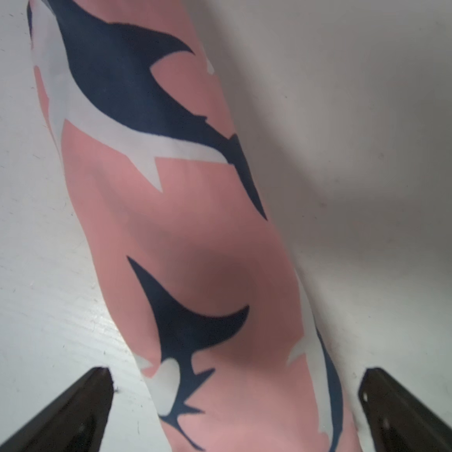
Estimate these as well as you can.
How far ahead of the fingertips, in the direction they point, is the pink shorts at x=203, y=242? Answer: 3.5 cm
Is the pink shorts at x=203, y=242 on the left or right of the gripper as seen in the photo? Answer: left
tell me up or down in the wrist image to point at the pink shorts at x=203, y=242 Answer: up
